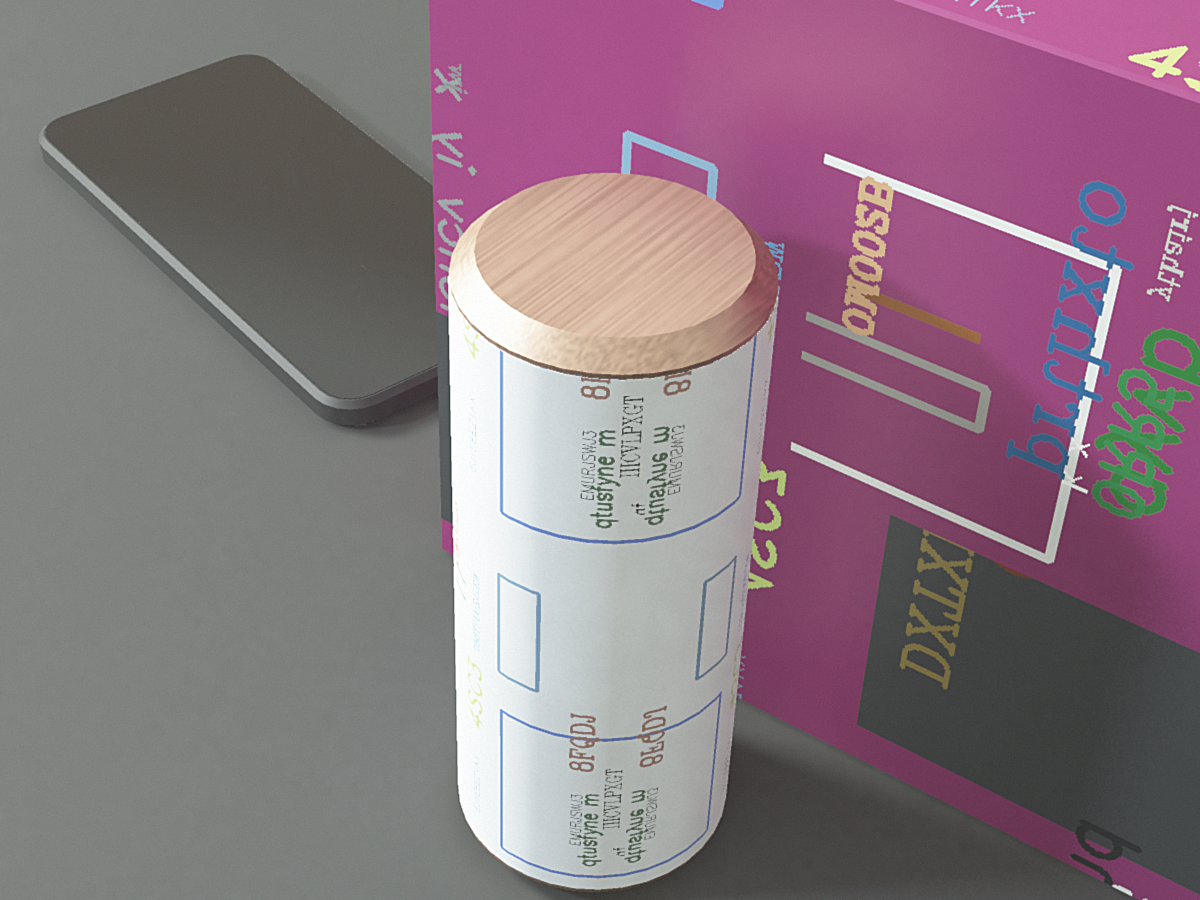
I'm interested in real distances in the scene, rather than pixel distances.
The distance from point (1119,658) to point (350,208) is 26.5 cm.
The photo places the can at (603,519) at a depth of 34.5 cm.
Out of point (178,280) and point (1186,893), closest to the camera is point (1186,893).
The distance between the lens and point (1119,658) is 38.3 cm.
Looking through the camera, the phone at (272,226) is about 56.3 cm away.
